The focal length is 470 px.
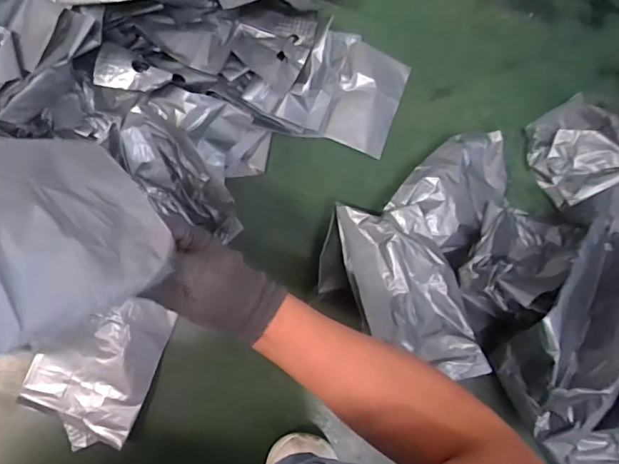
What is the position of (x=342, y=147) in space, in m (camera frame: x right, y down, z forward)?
(0.045, -0.117, 0.655)

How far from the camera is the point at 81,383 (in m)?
0.566

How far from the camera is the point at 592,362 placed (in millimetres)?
595

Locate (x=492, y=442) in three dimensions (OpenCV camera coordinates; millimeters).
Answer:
(123, 143, 326)

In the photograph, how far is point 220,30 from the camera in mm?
575

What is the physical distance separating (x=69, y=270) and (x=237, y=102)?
0.367 m

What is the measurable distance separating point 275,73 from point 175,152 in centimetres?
15.2

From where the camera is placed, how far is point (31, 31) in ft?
1.571

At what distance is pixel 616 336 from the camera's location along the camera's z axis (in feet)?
1.847

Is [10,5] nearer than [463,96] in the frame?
Yes

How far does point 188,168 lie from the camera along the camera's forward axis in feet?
1.761

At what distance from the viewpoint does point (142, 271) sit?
0.334 metres

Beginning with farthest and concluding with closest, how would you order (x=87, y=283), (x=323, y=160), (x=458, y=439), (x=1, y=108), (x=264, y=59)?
(x=323, y=160) → (x=264, y=59) → (x=1, y=108) → (x=458, y=439) → (x=87, y=283)

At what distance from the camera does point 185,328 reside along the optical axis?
1.978 ft

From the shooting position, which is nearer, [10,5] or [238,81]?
[10,5]

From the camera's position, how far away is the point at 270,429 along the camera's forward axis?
60.7cm

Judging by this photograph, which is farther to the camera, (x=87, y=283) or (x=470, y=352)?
(x=470, y=352)

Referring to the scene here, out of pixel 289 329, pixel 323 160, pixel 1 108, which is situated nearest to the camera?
pixel 289 329

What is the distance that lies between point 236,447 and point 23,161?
455 millimetres

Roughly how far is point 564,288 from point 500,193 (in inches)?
6.07

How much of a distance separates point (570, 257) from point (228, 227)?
423 millimetres

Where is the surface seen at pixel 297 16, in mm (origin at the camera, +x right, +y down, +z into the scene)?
(-16, -274, 599)

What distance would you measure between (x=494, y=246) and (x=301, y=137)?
29.1 centimetres
